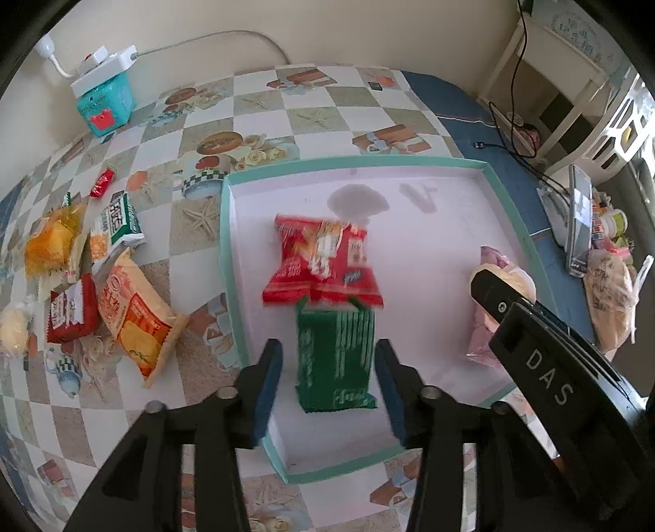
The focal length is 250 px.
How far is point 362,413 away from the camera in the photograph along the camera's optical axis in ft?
0.542

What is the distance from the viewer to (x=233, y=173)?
0.597 feet

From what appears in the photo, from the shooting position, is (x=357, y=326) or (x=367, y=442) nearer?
(x=357, y=326)

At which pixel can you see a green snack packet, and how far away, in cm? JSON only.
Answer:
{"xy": [334, 360], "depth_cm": 13.0}

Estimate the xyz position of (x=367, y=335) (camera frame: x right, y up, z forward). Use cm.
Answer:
(2.1, -2.8, 12.7)

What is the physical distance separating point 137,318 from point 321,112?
0.299m

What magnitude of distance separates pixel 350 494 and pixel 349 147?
0.329 metres

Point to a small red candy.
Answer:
[102, 183]

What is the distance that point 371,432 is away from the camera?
16.1 cm

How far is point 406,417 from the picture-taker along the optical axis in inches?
2.63

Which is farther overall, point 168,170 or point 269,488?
point 168,170

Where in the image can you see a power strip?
(103, 73)

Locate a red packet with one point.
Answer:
[323,262]

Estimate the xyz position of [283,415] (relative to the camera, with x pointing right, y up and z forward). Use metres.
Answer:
(-0.031, -0.095, 0.158)

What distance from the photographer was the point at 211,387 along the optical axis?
0.159 meters

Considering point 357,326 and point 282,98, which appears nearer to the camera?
point 357,326

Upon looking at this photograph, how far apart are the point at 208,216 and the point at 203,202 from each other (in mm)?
19

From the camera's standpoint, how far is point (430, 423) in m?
0.062

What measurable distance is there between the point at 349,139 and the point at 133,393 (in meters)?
0.331

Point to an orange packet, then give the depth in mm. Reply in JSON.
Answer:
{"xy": [135, 315], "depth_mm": 135}

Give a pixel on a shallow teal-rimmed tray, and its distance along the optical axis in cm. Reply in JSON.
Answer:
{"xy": [223, 245], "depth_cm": 16.6}

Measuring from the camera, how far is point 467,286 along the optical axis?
209mm

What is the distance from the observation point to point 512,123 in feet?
1.260
